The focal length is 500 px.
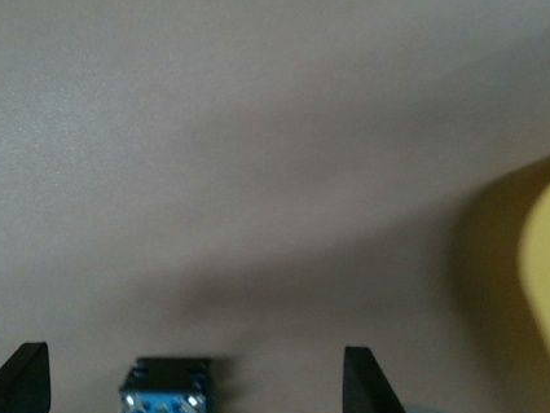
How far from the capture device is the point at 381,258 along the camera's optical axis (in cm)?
20.8

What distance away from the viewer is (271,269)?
0.21m

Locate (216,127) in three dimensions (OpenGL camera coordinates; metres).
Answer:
(-0.024, 0.032, -0.199)

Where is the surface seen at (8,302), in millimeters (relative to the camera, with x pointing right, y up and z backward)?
(-117, -42, -213)

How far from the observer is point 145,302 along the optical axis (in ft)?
0.70

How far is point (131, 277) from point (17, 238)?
0.05 m

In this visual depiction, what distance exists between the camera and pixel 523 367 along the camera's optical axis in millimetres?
216

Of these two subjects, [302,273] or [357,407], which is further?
[302,273]

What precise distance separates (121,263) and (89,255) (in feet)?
0.04

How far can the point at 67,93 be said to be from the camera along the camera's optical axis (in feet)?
0.65

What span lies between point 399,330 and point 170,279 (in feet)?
0.32

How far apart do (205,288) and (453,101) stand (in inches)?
4.89

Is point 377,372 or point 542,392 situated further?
point 542,392

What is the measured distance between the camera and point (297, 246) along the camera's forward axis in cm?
20.8

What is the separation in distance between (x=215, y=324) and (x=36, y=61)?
0.13 metres

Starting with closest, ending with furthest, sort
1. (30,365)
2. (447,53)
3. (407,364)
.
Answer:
(30,365) < (447,53) < (407,364)

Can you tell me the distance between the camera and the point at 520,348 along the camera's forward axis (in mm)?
214

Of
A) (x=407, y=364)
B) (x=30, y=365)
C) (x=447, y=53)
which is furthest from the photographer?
(x=407, y=364)

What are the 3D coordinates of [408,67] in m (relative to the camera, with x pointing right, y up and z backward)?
(0.051, 0.054, -0.194)

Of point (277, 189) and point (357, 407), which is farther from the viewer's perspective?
point (277, 189)

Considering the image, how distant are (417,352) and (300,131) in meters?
0.10

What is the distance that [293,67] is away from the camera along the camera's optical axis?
0.20 m

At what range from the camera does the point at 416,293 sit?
21.1 cm
